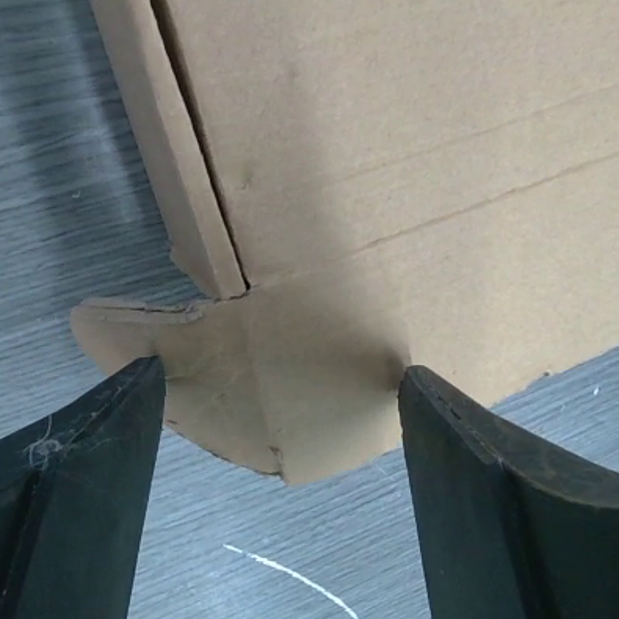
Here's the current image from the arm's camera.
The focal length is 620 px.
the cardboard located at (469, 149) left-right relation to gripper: right
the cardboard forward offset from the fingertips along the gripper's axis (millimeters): 33
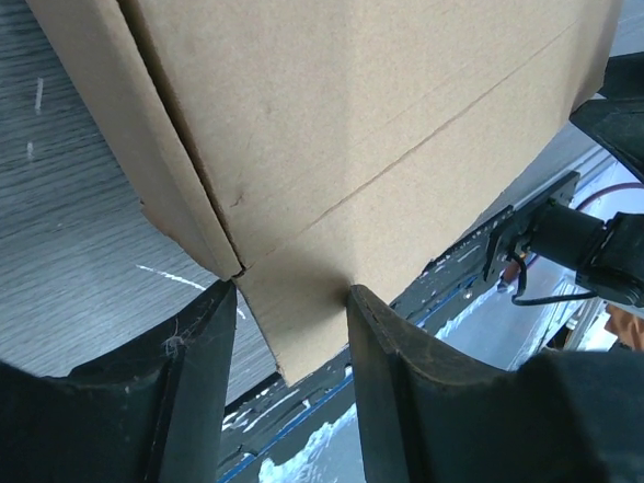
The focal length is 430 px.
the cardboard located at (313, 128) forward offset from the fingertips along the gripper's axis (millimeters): 9
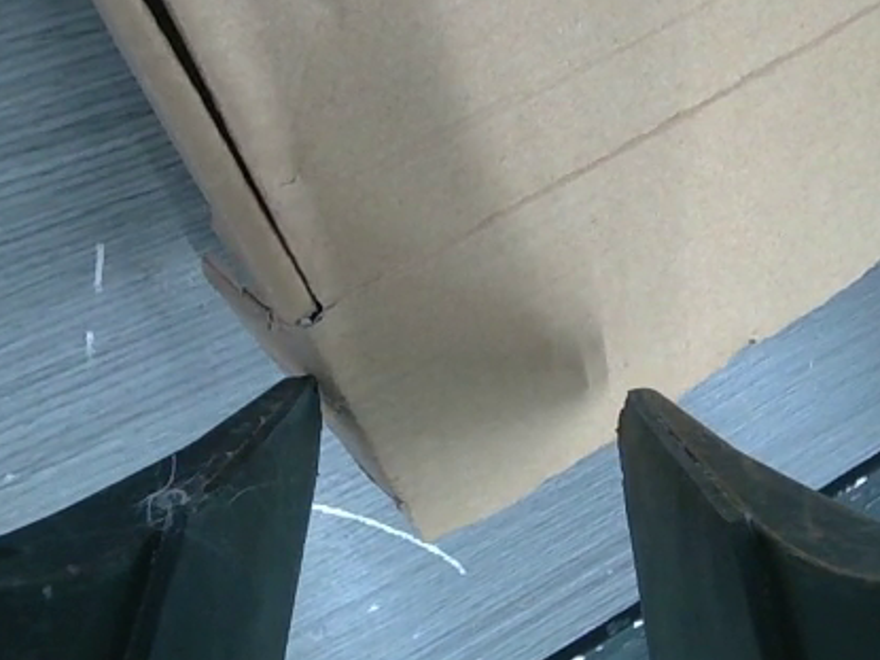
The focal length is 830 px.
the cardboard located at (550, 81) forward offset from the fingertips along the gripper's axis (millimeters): 25
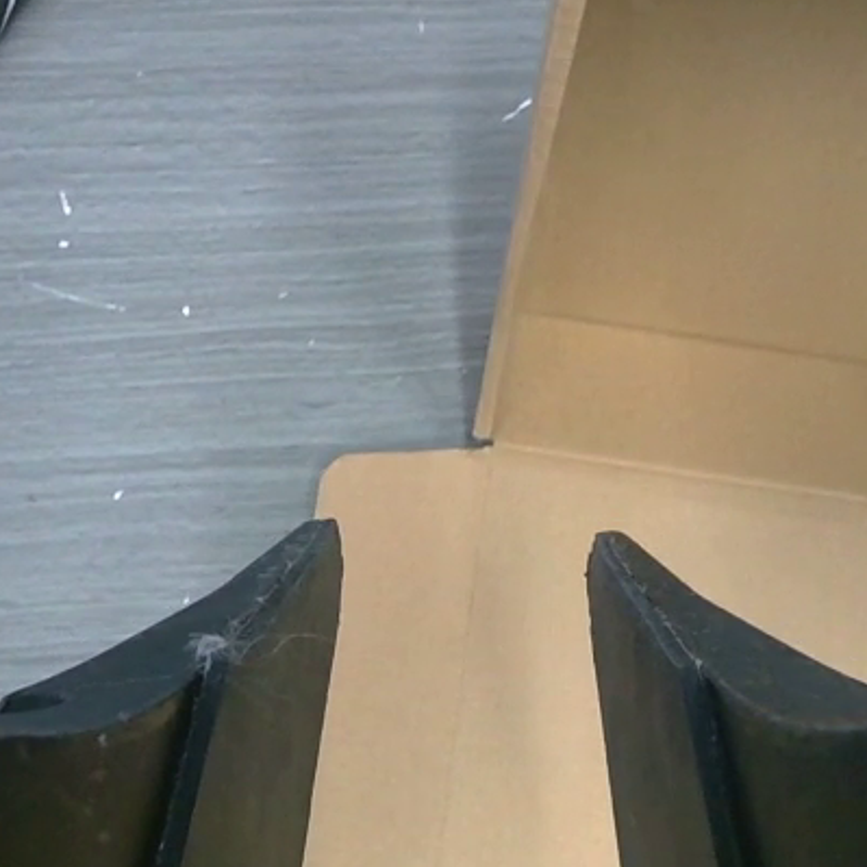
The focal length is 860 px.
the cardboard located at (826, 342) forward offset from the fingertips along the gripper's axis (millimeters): 149
